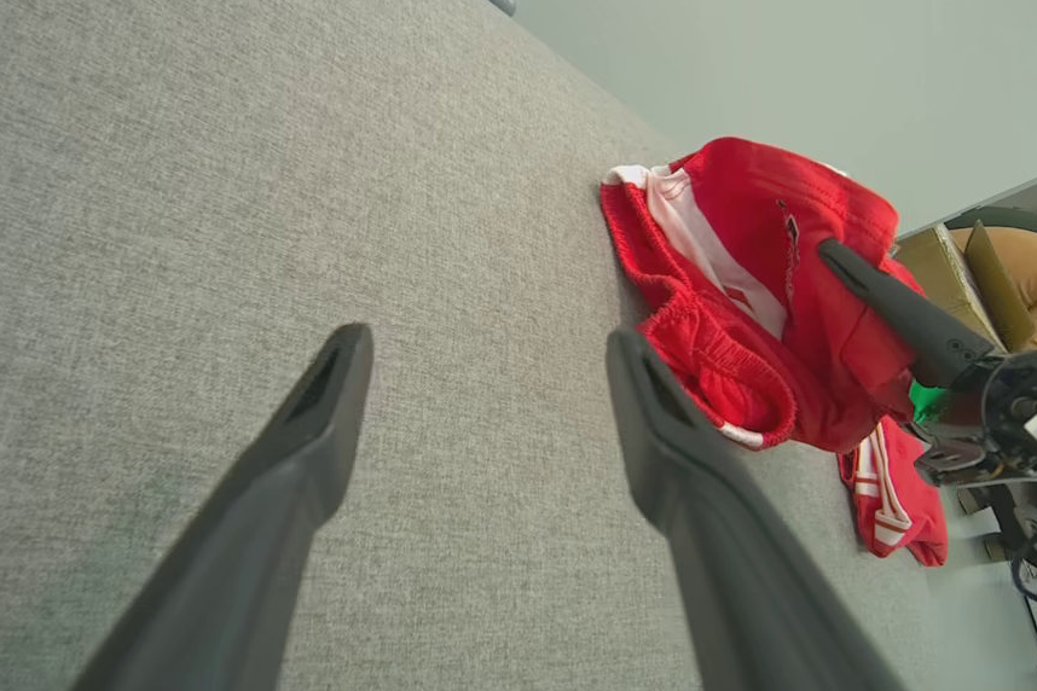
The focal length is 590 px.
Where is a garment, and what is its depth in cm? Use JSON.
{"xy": [786, 356], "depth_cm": 31.8}
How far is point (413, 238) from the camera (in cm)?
22.8
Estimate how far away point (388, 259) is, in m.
0.216
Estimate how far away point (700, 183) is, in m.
0.333
